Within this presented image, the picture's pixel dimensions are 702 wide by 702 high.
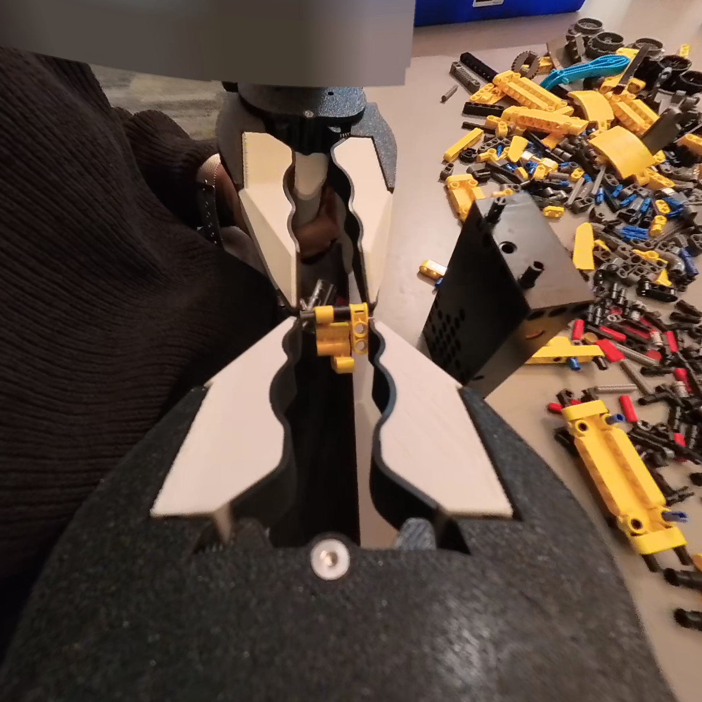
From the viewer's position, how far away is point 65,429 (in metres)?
0.14

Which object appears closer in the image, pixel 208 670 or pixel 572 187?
pixel 208 670

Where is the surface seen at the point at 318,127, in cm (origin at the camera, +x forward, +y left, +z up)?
(18.2, 1.9, 12.4)

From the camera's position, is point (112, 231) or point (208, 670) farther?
point (112, 231)

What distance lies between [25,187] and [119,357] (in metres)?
0.09

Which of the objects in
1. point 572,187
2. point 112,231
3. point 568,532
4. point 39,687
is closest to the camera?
point 39,687

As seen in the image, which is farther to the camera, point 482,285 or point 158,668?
point 482,285

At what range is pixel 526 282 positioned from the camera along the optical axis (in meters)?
0.12

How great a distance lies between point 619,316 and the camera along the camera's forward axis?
0.759 feet

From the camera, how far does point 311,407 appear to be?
0.21m

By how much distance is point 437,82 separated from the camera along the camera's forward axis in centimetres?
37.7

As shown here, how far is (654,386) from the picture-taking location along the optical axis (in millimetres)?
212

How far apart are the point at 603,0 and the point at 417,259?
55.7cm

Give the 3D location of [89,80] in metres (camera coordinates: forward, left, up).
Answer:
(0.192, 0.159, 0.164)

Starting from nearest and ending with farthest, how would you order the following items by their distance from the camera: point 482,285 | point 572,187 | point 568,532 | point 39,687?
point 39,687, point 568,532, point 482,285, point 572,187

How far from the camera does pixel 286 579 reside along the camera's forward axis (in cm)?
4.9

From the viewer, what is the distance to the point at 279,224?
148 mm

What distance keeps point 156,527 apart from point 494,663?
57 millimetres

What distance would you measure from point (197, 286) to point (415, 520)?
0.781ft

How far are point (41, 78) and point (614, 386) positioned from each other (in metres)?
0.35

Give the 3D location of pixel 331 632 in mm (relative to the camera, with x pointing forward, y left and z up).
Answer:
(44, 3, -38)

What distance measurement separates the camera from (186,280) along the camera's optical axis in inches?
9.46

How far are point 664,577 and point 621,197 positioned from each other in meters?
0.28
